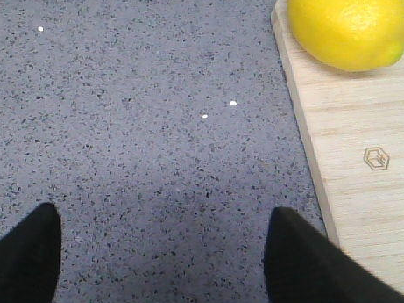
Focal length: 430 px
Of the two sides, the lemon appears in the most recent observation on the right.
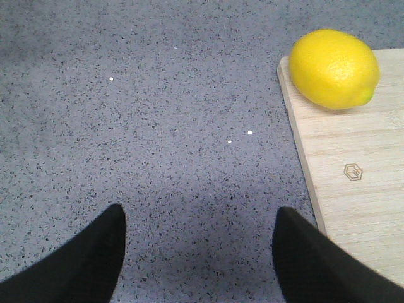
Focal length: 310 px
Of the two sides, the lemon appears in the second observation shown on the right.
